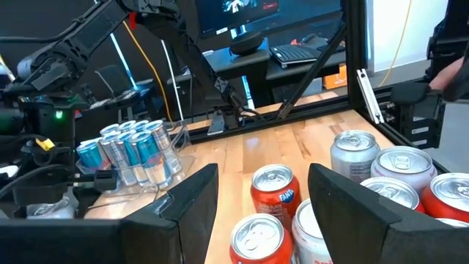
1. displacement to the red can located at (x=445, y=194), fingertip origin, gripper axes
right 7.4 inches / down 2.9 inches / forward 3.7 inches
